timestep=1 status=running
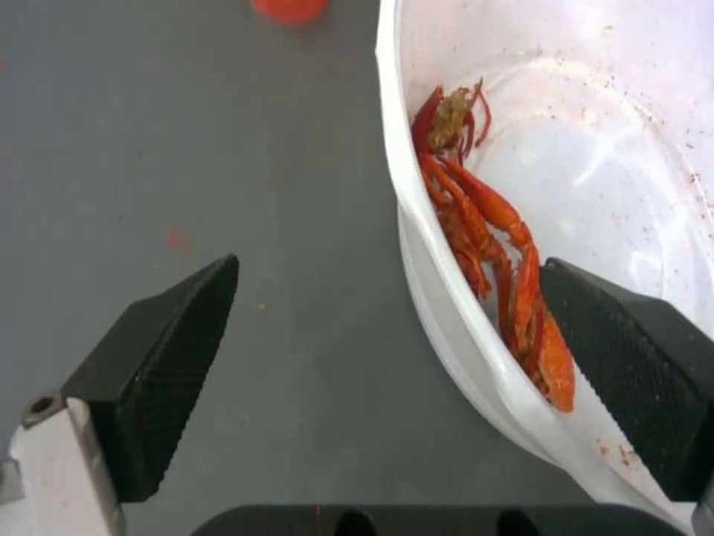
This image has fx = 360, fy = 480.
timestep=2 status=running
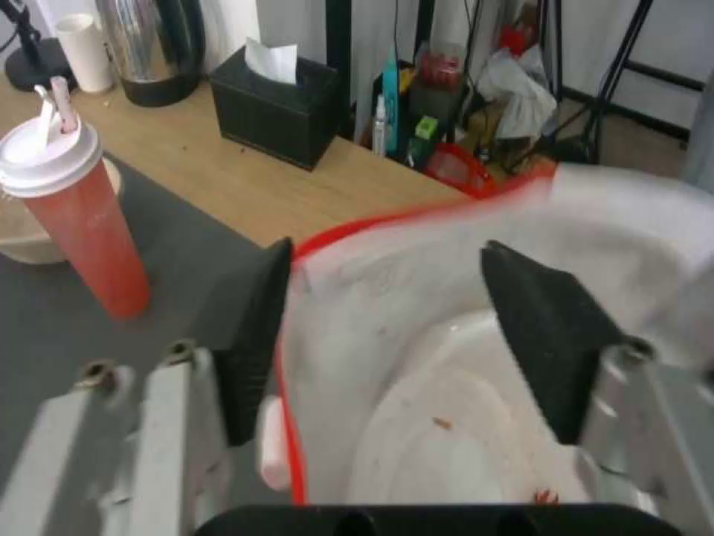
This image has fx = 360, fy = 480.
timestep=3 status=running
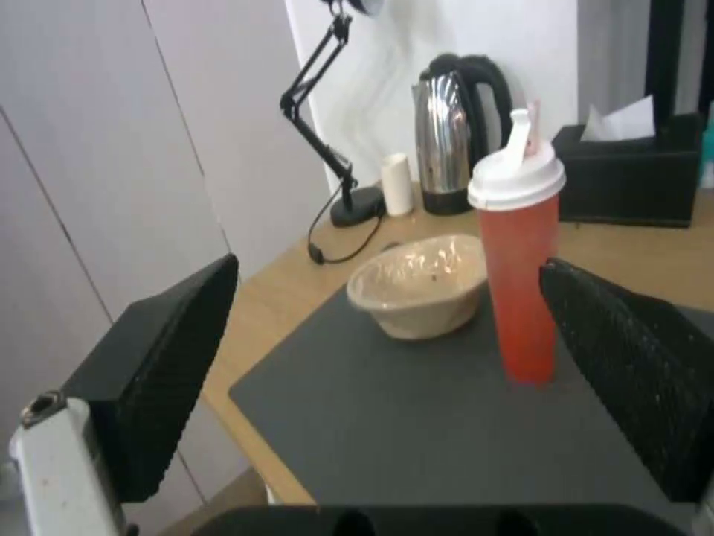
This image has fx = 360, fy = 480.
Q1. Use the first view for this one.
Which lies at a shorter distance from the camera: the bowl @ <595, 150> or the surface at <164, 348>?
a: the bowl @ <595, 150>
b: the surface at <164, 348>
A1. b

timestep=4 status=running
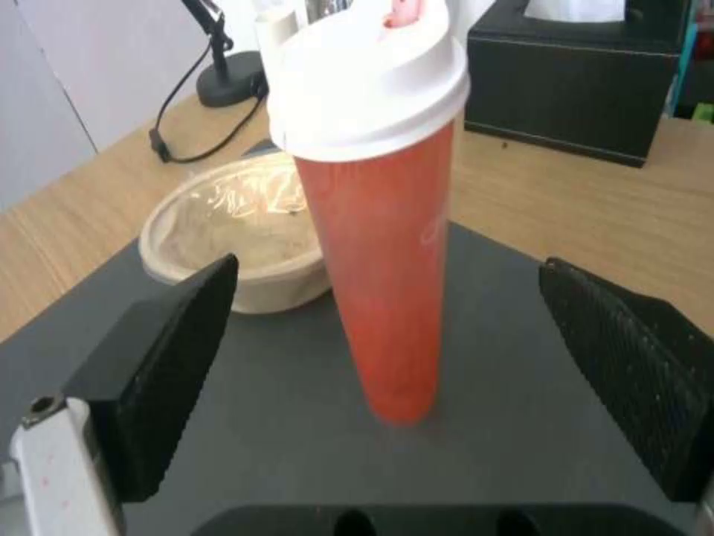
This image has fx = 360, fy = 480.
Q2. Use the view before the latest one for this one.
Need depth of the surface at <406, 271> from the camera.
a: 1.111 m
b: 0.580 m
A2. b

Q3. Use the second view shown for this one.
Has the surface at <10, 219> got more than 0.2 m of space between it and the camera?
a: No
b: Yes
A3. b

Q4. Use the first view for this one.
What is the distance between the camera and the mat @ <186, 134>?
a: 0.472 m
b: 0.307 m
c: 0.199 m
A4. c

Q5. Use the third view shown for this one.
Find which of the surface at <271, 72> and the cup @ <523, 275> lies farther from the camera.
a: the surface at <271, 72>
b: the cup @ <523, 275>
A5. a

